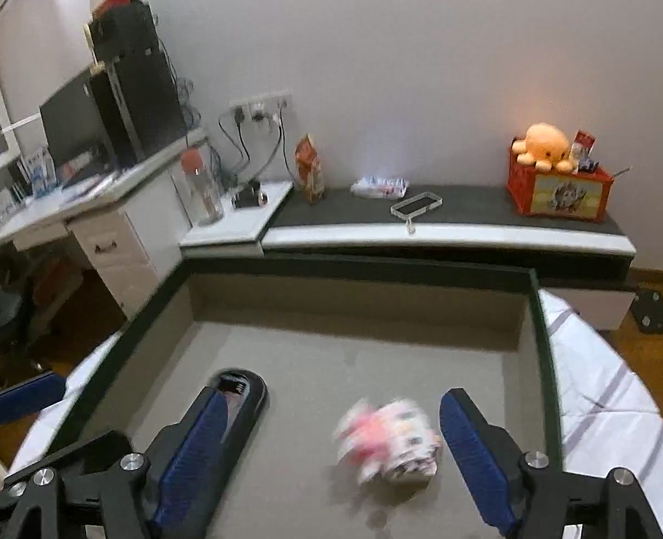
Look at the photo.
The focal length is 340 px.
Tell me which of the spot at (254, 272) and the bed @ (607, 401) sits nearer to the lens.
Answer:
bed @ (607, 401)
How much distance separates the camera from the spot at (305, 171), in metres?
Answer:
1.118
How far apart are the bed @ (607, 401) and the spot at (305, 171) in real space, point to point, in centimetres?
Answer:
108.1
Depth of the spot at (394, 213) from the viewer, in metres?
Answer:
1.013
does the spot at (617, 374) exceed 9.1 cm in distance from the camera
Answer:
Yes
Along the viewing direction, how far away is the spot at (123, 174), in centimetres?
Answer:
85.7
